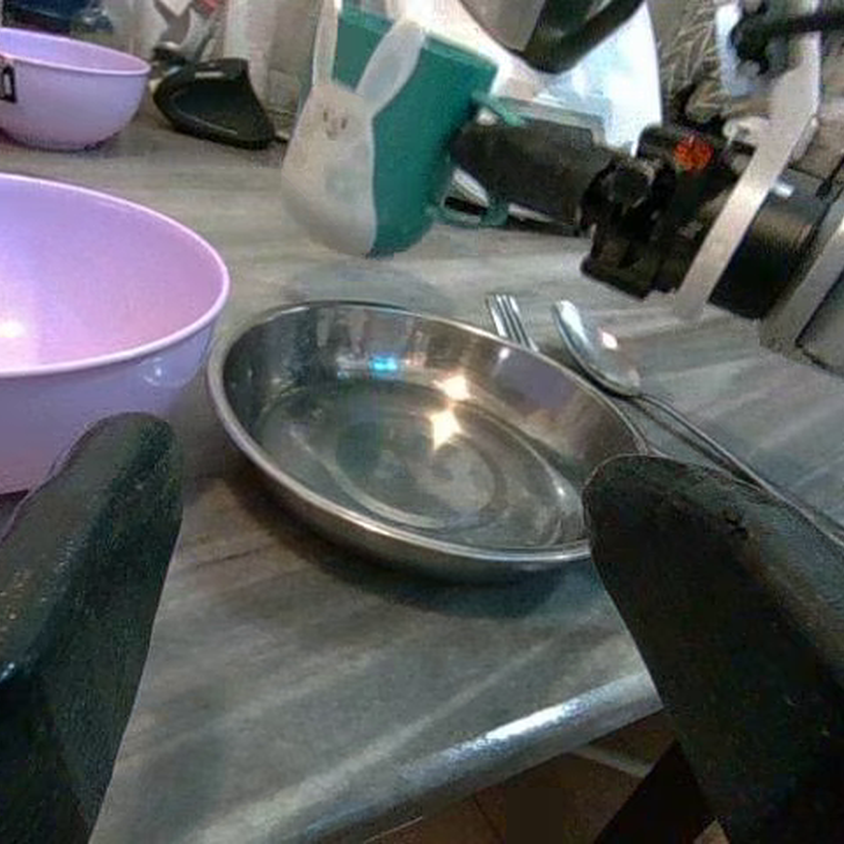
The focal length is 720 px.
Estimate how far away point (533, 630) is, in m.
0.21
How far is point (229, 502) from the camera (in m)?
0.23
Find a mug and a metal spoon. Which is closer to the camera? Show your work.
Mug: at (394, 92), depth ≈ 27.9 cm
Metal spoon: at (593, 347), depth ≈ 36.9 cm
Comparison: 27.9 < 36.9
Closer to the camera: mug
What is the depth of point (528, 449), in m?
0.28
